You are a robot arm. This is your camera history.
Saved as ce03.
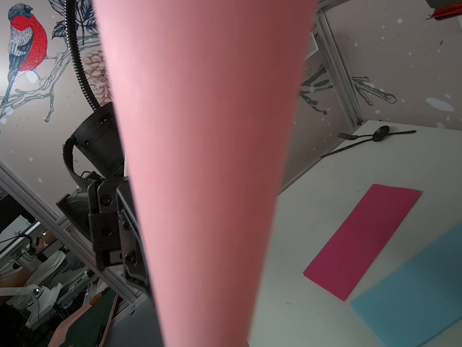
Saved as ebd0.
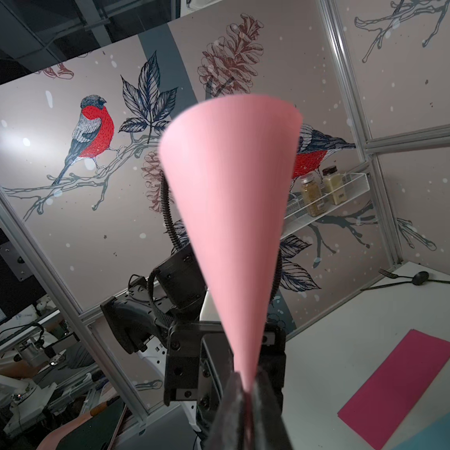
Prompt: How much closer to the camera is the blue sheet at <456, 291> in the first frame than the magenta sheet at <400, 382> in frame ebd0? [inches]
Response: 7.9

